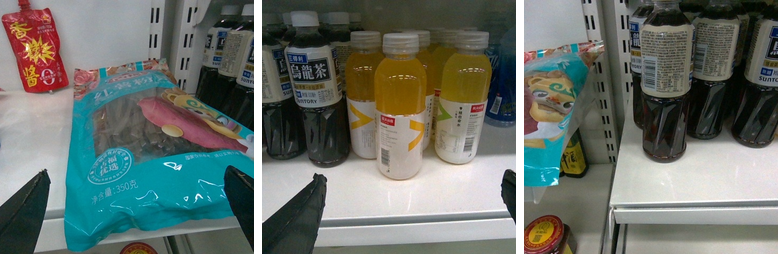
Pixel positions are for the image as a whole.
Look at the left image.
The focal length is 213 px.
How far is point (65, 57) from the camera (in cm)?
43.9
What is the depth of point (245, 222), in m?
0.09
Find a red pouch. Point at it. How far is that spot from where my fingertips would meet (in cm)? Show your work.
Where the fingertips would meet: at (135, 180), depth ≈ 10.0 cm
Red pouch: at (35, 50), depth ≈ 41.0 cm
Ahead = object depth − fingertip depth = 41.0 − 10.0 = 31.0 cm
Right of the fingertips ≈ -16.7 cm
Down from the fingertips ≈ -18.2 cm
Distance = √(ahead² + right² + down²) = √(31.0² + (-16.7)² + (-18.2)²) = 39.6 cm
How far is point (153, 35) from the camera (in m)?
0.46
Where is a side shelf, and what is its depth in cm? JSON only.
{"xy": [22, 137], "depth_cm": 29.1}
